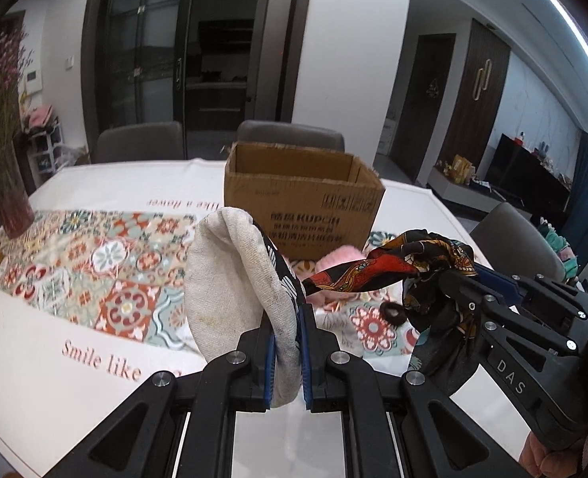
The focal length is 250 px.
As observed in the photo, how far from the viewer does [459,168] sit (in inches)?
79.19

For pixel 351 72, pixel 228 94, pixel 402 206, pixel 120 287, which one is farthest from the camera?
pixel 228 94

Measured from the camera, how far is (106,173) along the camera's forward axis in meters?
0.60

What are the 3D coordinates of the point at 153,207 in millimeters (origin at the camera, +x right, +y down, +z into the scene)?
(-312, -72, 478)

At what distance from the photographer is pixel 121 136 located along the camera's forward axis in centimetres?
64.8

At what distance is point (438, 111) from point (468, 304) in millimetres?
3043

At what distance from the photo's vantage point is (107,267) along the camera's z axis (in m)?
0.33

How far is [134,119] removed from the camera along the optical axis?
4.392ft

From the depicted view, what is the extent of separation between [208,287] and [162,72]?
68.38 inches

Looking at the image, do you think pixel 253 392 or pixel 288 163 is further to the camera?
pixel 288 163

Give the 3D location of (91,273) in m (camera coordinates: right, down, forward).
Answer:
(-0.350, 0.056, 0.313)

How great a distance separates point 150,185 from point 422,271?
637 millimetres

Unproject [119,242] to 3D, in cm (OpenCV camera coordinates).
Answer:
(-33.1, 0.3, 38.1)

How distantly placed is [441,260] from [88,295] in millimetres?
458

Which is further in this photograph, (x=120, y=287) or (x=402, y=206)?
(x=402, y=206)

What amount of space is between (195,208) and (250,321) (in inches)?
16.90

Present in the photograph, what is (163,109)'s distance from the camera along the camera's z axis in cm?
134.6

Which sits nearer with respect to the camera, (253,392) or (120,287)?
(253,392)

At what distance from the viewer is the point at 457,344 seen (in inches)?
4.99

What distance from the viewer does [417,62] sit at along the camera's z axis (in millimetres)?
2470

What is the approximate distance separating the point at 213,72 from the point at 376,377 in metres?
3.93

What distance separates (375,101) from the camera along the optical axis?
128.6cm

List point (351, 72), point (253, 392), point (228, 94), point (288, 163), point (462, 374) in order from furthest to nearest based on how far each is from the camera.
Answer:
1. point (228, 94)
2. point (351, 72)
3. point (288, 163)
4. point (462, 374)
5. point (253, 392)
